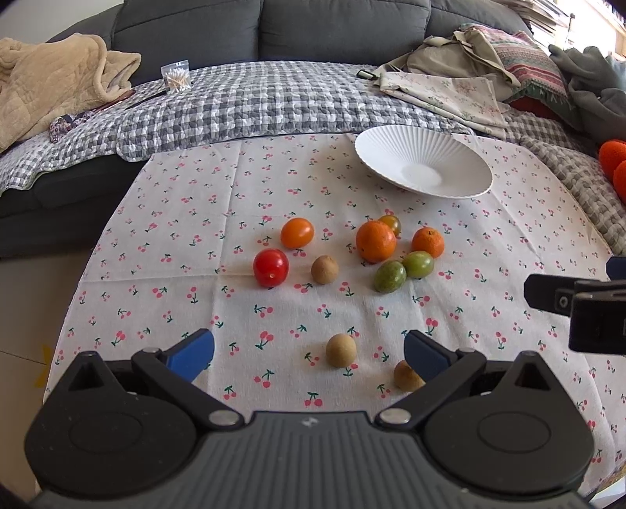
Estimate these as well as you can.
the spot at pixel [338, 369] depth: 9.1 inches
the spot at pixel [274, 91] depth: 20.1 inches
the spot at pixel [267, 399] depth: 8.5 inches
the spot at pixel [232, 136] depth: 19.2 inches
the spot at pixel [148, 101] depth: 22.4 inches
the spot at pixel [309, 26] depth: 28.9 inches
